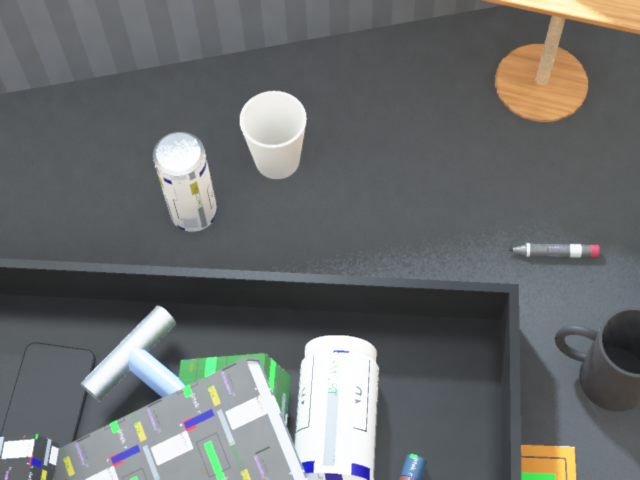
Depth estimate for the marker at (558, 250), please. Approximately 49.0 inches
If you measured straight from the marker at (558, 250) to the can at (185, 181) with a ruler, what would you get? Approximately 16.2 inches
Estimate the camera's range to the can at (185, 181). Approximately 46.2 inches
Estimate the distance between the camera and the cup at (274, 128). Approximately 51.4 inches
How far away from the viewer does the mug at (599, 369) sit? Approximately 44.0 inches
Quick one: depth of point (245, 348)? Approximately 47.6 inches
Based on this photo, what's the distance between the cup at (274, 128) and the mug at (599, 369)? Approximately 17.9 inches
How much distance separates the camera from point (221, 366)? Approximately 44.1 inches
